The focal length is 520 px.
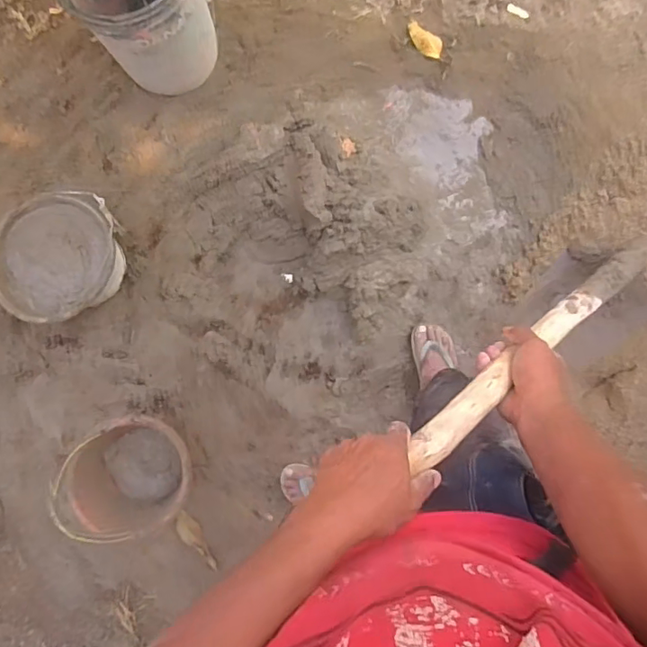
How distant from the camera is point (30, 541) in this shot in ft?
4.51

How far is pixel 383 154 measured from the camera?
1329 mm

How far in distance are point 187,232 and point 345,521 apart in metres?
1.09

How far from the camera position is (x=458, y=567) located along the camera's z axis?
0.40 m

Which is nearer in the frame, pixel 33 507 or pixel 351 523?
pixel 351 523

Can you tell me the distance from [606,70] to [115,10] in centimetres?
128.5

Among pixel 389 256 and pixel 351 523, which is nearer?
pixel 351 523

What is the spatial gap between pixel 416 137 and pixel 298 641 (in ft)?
4.02

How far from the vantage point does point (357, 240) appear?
1273 mm

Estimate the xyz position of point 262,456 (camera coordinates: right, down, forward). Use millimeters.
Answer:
(-164, 352, 1392)

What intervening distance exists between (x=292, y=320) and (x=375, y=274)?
0.838ft

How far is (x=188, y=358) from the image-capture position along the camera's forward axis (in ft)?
4.55

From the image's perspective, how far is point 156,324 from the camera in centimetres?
137.6

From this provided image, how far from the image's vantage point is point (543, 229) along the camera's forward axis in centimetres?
137.5

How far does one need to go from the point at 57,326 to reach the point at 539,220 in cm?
131.4

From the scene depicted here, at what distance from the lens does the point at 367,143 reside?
1.33 m

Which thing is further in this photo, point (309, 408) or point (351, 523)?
point (309, 408)

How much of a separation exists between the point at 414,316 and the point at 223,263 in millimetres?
526

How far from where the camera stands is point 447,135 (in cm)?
134.2

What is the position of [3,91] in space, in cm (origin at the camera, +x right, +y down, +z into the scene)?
(-89.0, -64.5, 136.7)

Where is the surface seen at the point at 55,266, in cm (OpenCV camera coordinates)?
(-63.6, -13.5, 119.4)
